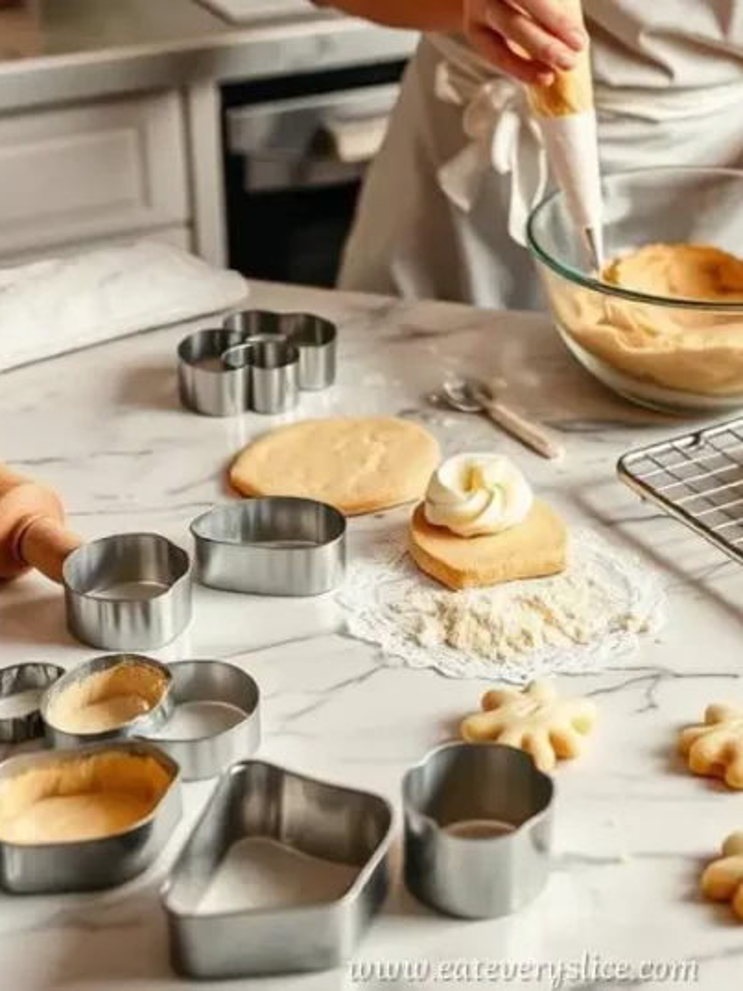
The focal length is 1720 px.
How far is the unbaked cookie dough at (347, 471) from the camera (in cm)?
120.7
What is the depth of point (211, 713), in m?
0.97
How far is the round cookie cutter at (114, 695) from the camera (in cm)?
97.6
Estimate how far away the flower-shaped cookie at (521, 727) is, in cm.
96.0
